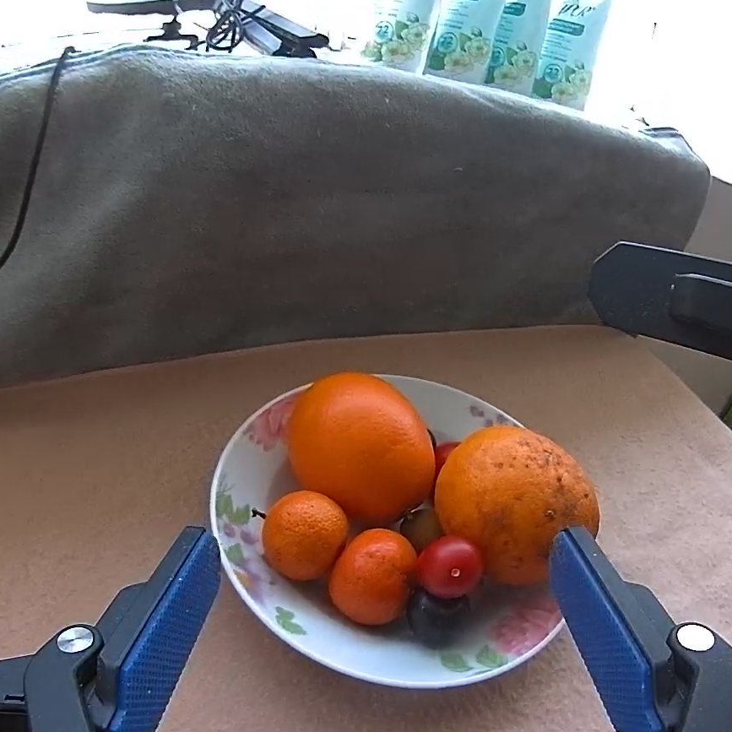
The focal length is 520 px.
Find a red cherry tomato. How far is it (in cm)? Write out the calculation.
Pixel: (448, 566)
Edge pixels: (429, 593), (470, 542)
Size in pixels = √((470 - 429)² + (593 - 542)²) = 65 px
Actual size ≈ 2.5 cm
Distance from the camera = focal length × actual size / size in pixels = 520 × 2.5 / 65 = 20.0 cm
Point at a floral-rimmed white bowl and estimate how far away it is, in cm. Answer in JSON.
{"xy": [510, 624], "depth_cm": 20.2}
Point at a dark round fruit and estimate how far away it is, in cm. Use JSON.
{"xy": [435, 620], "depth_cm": 18.7}
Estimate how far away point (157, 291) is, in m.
0.259
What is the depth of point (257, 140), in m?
0.234
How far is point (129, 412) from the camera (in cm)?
27.5
